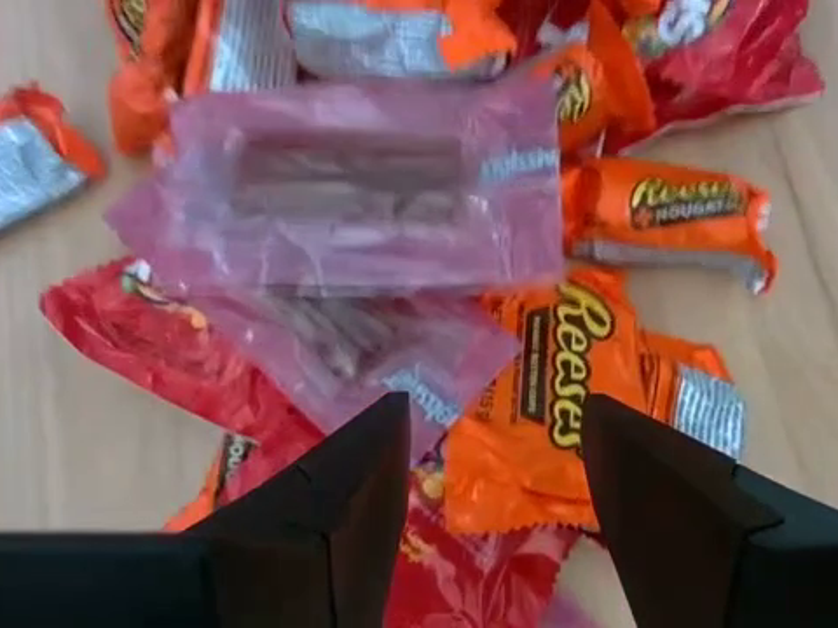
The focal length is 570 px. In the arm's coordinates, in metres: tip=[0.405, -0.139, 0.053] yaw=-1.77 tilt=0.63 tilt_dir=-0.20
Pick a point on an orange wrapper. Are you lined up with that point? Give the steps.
Orange wrapper: pixel (542, 410)
Where the gripper would land if lowered vertically: (495, 432)
Offset right in the image ≈ 0.012 m
Offset up in the image ≈ 0.006 m
Image right, in the arm's axes = (cos(yaw), sin(yaw)) = (cos(-1.77), sin(-1.77)) = (-0.198, -0.980)
Image up, in the arm's axes = (-sin(yaw), cos(yaw)) = (0.980, -0.198)
Move = offset right · image right + offset up · image up = 0.012 · (-0.198, -0.980) + 0.006 · (0.980, -0.198) = (0.004, -0.013) m
Target = tip + move = (0.405, -0.139) + (0.004, -0.013) = (0.409, -0.152) m
Length of the move = √(0.004² + (-0.013)²) = 0.014 m
Lined up (within 0.02 m)? 0.014 < 0.02, so yes
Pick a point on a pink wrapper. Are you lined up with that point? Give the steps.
Pink wrapper: pixel (350, 184)
Where the gripper would land if lowered vertically: (495, 432)
Offset right in the image ≈ -0.039 m
Offset up in the image ≈ 0.067 m
Image right, in the arm's axes = (cos(yaw), sin(yaw)) = (cos(-1.77), sin(-1.77)) = (-0.198, -0.980)
Image up, in the arm's axes = (-sin(yaw), cos(yaw)) = (0.980, -0.198)
Move = offset right · image right + offset up · image up = -0.039 · (-0.198, -0.980) + 0.067 · (0.980, -0.198) = (0.073, 0.025) m
Target = tip + move = (0.405, -0.139) + (0.073, 0.025) = (0.478, -0.114) m
Length of the move = √(0.073² + 0.025²) = 0.077 m
Lined up (within 0.02 m)? 0.077 ≥ 0.02, so no
